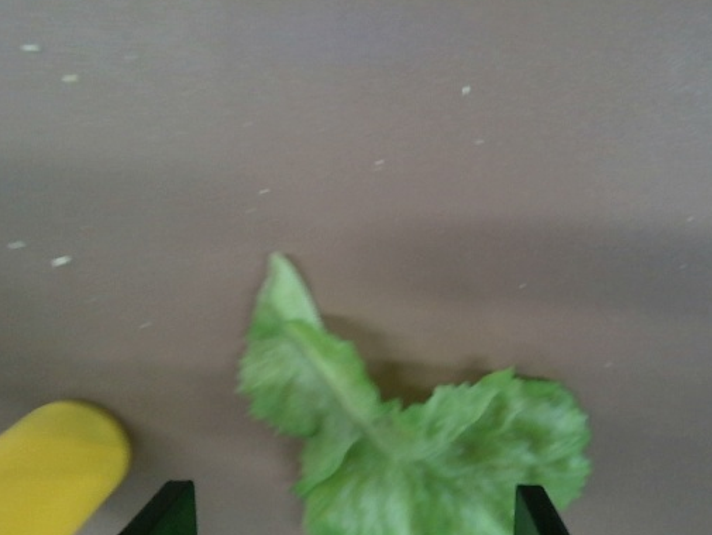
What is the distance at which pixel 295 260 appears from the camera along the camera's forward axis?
21.4 centimetres

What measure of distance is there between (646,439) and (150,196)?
22.3 cm

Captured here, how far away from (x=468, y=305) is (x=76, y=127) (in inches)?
6.33

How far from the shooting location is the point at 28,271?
0.225 metres

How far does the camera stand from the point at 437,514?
22.2cm

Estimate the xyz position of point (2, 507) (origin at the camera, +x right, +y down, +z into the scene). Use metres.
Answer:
(-0.112, 0.076, 0.176)

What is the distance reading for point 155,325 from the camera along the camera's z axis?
225mm

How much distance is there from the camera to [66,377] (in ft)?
0.767

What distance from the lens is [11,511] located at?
177mm

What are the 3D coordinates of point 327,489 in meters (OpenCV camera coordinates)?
(-0.012, 0.092, 0.223)

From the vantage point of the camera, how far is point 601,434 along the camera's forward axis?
0.218 m

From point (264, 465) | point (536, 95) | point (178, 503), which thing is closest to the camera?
point (178, 503)

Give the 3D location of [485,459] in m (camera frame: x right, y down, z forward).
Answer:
(0.053, 0.078, 0.215)

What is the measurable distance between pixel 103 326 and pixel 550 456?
18.9 centimetres

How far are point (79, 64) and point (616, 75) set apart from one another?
7.50 inches

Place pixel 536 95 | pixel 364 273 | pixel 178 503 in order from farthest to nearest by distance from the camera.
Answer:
pixel 364 273
pixel 536 95
pixel 178 503

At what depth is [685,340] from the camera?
20.6 centimetres

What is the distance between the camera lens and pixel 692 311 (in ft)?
0.667

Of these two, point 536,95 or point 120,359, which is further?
point 120,359

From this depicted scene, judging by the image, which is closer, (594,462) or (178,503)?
(178,503)

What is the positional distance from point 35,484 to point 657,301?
23.5 cm

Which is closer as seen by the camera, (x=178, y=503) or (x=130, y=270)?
(x=178, y=503)

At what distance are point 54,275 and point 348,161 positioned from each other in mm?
126
